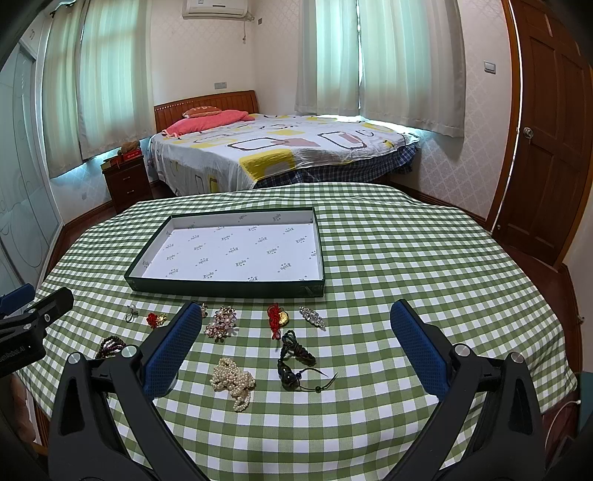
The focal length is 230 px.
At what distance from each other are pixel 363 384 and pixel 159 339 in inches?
8.59

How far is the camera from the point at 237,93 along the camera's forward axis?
7.963 feet

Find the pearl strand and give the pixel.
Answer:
[233,381]

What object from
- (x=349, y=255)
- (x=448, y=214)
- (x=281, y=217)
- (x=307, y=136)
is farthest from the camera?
(x=307, y=136)

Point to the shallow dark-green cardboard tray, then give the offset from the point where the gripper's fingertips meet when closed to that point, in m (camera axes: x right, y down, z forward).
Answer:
[226, 288], offset (-0.099, 0.032, 0.173)

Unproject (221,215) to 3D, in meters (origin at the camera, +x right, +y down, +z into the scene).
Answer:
(-0.163, -0.050, 0.471)

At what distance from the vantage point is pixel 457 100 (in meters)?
1.046

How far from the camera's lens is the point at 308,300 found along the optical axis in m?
0.312

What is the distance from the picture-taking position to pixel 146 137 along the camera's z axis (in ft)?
6.148

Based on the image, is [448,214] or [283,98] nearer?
[448,214]

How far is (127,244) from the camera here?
43.9 cm

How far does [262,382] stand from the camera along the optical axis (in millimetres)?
212

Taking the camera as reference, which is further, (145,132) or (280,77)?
(280,77)

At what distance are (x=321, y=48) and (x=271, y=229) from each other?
204.8 centimetres

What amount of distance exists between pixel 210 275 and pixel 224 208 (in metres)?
0.244

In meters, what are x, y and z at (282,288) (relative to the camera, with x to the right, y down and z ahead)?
(-0.019, 0.067, 0.302)

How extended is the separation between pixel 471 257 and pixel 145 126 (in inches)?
107.43

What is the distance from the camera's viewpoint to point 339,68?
1578mm

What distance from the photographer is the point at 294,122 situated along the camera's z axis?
1.683m
